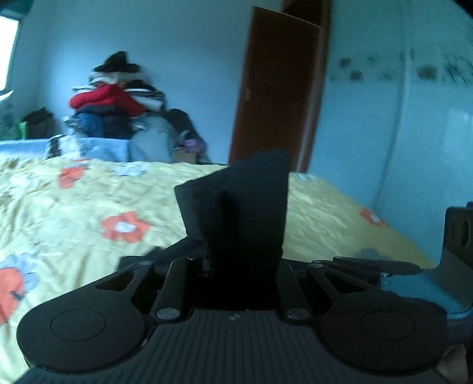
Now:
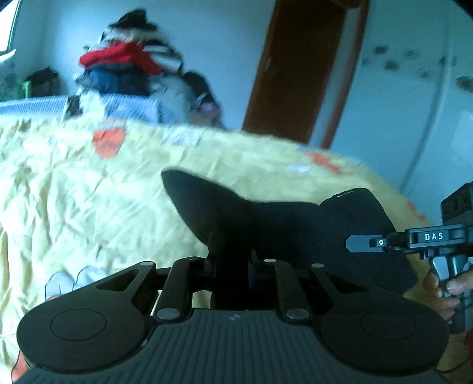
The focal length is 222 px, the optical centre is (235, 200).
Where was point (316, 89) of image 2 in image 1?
[297, 114]
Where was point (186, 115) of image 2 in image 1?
[170, 152]
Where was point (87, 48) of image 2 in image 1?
[76, 90]
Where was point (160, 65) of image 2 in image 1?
[142, 105]
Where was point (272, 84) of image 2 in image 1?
[253, 115]
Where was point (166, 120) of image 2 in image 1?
[135, 158]
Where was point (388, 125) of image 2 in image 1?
[357, 137]
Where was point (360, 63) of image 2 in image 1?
[328, 79]
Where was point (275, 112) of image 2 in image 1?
[258, 143]
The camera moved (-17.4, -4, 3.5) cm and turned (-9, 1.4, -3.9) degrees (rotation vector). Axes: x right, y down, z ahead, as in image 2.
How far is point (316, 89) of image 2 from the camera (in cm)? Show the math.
In image 1: (297, 114)
Lens distortion: too large to triangulate
Depth by eye ≈ 218.1 cm
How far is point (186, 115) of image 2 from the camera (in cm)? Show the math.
In image 1: (170, 152)
Lens distortion: too large to triangulate
Depth by eye ≈ 170.5 cm
